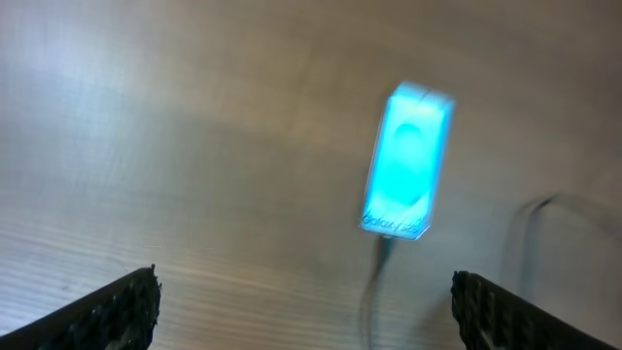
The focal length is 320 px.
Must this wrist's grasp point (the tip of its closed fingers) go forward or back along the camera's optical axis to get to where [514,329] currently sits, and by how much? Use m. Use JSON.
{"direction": "back", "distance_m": 0.024}

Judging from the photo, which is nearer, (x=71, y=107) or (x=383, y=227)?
(x=71, y=107)

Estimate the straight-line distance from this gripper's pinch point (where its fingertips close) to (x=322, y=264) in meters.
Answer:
0.227

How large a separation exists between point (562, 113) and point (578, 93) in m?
0.035

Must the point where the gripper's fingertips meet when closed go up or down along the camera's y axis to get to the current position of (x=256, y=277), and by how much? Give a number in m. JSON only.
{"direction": "down", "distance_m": 0.063}

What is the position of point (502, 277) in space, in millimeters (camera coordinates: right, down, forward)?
(223, 118, 364)

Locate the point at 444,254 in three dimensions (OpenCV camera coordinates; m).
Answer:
(0.146, 0.086, 0.346)

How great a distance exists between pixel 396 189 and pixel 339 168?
0.063m

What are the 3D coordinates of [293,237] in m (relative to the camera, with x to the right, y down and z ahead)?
(-0.017, 0.060, 0.308)

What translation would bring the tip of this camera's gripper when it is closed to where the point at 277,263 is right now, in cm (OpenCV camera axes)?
(-3.2, 5.1, 21.0)

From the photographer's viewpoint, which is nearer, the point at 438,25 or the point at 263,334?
the point at 263,334

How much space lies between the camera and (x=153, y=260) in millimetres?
280

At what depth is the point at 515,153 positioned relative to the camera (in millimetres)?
365

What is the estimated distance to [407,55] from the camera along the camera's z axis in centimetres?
33.3

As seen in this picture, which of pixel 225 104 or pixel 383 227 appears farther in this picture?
pixel 383 227

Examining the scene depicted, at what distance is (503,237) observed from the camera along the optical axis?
36.3 centimetres

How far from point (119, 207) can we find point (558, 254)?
0.487 meters

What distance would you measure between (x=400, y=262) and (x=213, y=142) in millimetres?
227

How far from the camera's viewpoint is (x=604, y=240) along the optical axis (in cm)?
39.8

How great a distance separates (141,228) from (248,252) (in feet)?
0.317

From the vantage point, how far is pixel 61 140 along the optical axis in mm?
263

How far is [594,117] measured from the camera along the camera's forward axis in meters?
0.392

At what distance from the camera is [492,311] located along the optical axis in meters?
0.080

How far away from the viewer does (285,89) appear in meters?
0.304

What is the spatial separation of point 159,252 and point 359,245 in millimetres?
189
